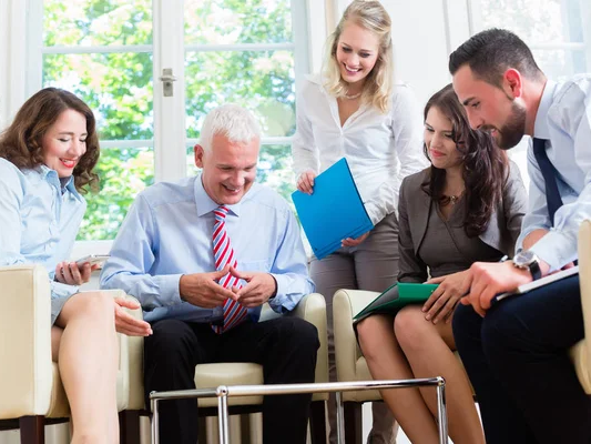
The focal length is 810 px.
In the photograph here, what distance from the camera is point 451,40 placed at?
3289 mm

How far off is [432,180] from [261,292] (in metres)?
0.61

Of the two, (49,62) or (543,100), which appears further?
(49,62)

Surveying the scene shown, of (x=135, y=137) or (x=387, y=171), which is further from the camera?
(x=135, y=137)

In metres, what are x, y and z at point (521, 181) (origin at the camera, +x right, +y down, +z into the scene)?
(0.65, -0.12, 2.34)

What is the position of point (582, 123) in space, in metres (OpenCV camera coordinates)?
(0.58, -0.20, 1.66)

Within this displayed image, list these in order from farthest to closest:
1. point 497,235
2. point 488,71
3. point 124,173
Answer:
1. point 124,173
2. point 497,235
3. point 488,71

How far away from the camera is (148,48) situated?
330 centimetres

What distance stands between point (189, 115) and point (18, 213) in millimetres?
1310

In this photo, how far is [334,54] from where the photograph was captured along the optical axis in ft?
8.88

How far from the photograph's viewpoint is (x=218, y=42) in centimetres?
335

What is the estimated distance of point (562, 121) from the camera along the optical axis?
5.70ft

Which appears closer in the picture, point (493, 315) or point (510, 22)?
point (493, 315)

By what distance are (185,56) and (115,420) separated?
1929mm

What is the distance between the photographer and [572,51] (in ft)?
11.2

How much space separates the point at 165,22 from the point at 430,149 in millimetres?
1449

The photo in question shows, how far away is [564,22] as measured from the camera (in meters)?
3.42

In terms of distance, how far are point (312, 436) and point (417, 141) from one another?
1044 mm

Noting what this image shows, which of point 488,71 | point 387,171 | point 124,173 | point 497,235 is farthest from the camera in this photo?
point 124,173

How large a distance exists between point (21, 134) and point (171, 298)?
2.00 ft

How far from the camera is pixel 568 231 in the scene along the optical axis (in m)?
1.62

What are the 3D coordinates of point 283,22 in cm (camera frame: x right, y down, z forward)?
(-5, -83, 338)

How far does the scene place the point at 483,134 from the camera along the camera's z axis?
90.8 inches
